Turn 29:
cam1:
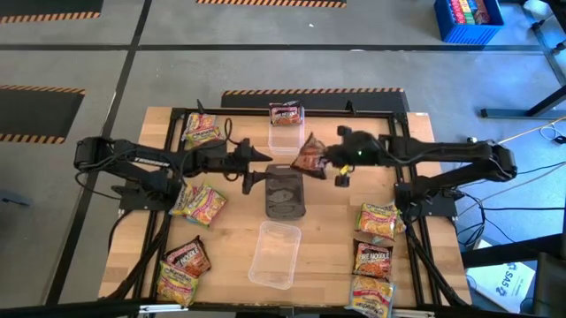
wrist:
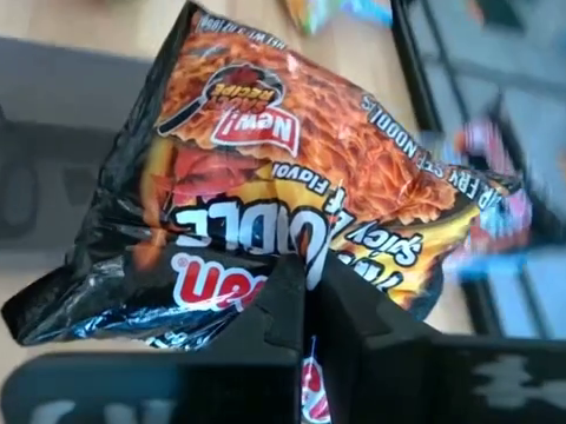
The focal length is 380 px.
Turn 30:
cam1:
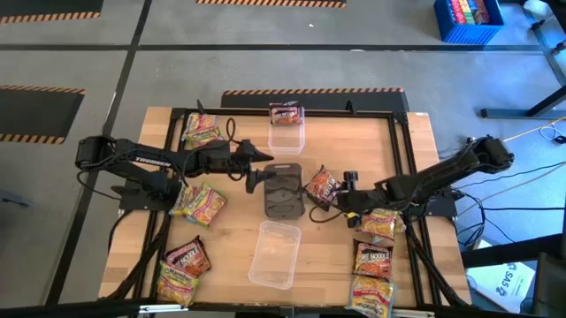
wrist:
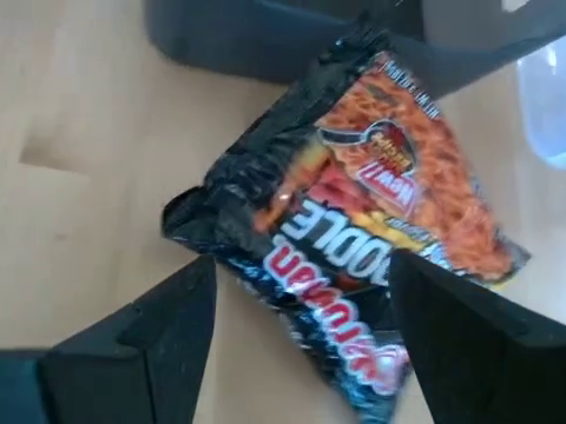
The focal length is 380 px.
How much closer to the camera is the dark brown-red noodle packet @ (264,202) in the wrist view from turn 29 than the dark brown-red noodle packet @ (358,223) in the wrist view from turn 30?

3.6 centimetres.

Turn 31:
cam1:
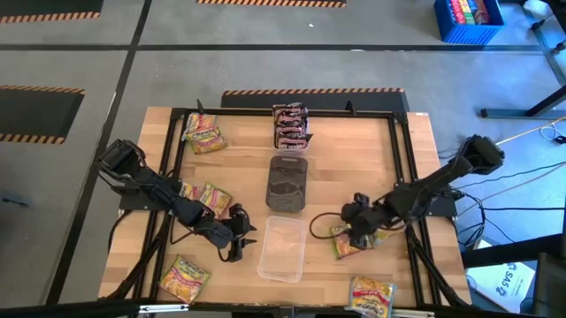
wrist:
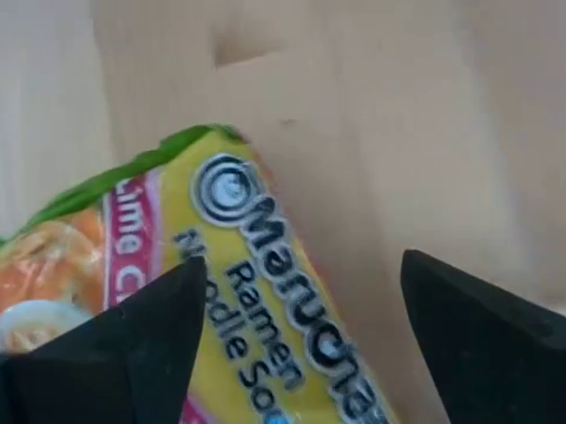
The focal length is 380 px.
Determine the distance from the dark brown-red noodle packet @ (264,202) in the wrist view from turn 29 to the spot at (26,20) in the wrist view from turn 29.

About 36.1 centimetres.

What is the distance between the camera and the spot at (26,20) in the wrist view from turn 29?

About 33.1 centimetres.

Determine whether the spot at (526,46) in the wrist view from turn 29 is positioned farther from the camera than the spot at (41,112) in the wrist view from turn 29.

Yes.

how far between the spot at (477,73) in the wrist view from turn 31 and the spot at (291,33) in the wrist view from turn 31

About 6.8 centimetres.

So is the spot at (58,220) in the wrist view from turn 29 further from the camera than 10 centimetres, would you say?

Yes.

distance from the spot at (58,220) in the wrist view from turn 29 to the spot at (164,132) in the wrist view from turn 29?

About 20.8 centimetres.

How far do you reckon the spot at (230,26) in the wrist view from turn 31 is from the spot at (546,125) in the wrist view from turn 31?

About 11.7 centimetres.

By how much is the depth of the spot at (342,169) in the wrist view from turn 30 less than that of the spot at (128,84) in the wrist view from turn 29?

14.1 centimetres.

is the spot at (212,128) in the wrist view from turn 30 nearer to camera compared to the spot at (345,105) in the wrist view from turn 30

No.

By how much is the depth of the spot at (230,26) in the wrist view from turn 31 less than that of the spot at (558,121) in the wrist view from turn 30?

11.9 centimetres.

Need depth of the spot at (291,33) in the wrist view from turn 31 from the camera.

About 14.3 centimetres.

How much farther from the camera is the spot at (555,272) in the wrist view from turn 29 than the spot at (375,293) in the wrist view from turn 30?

154.7 centimetres.

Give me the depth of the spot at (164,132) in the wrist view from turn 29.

About 11.4 centimetres.

